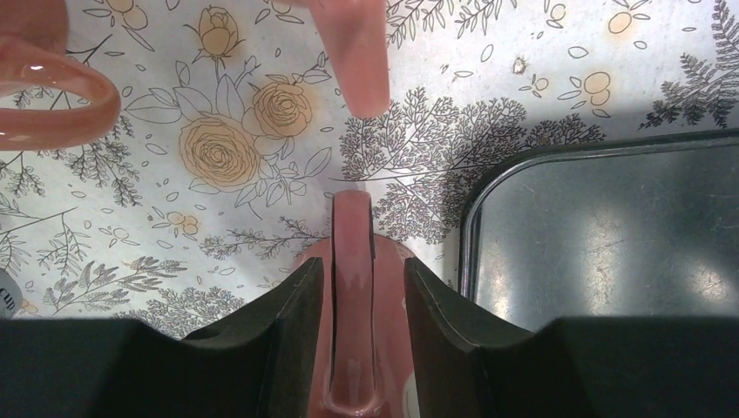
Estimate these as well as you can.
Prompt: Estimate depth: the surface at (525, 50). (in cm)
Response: 16cm

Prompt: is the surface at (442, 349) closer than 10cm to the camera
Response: yes

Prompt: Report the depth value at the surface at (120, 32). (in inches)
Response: 6in

